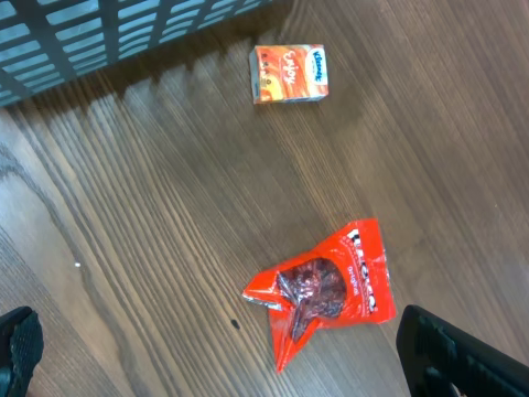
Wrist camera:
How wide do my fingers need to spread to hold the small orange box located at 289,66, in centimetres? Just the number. 5.2
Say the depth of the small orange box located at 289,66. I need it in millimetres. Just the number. 346
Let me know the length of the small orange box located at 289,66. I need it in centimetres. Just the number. 7.6
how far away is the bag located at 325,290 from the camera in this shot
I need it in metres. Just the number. 0.340
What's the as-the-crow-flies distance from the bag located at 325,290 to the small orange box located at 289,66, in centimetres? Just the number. 21.8
